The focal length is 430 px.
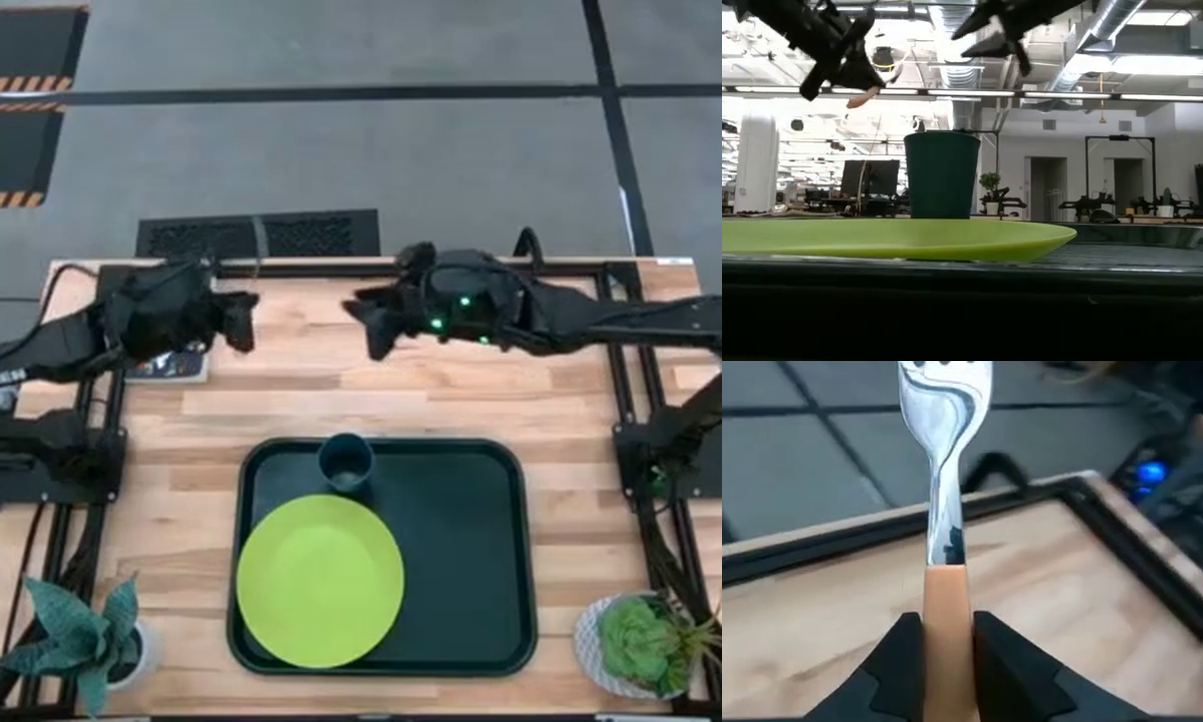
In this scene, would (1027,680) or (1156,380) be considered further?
(1156,380)

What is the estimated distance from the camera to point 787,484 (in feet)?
5.417

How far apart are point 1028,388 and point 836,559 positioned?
11.610 feet

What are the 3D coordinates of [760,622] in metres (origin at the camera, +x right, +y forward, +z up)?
(-0.167, 0.335, -0.067)

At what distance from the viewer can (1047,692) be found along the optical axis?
67 mm

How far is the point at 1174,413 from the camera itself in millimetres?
4557

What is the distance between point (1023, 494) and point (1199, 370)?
3.897 m

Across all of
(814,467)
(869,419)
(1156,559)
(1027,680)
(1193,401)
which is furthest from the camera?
(1193,401)

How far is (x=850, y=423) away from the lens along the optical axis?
2.155 m

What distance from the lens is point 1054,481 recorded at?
73.1cm

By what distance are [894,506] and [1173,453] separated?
163.6cm

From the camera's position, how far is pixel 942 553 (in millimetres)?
106

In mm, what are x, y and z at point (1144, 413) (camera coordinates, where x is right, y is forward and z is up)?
(1846, 4727, 1307)

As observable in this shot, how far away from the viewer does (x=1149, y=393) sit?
468.0cm

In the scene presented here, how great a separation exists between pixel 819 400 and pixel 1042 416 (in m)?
1.837

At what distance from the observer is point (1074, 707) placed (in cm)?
6.2

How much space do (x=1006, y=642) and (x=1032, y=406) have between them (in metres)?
3.551

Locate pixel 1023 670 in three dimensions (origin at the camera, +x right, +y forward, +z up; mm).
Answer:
(10, 74, -22)

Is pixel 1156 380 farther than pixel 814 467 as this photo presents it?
Yes

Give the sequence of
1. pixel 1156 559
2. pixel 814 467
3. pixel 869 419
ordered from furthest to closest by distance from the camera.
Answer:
pixel 869 419, pixel 814 467, pixel 1156 559

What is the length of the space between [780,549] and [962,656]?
0.329 metres

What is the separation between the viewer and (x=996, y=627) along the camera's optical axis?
0.315 ft
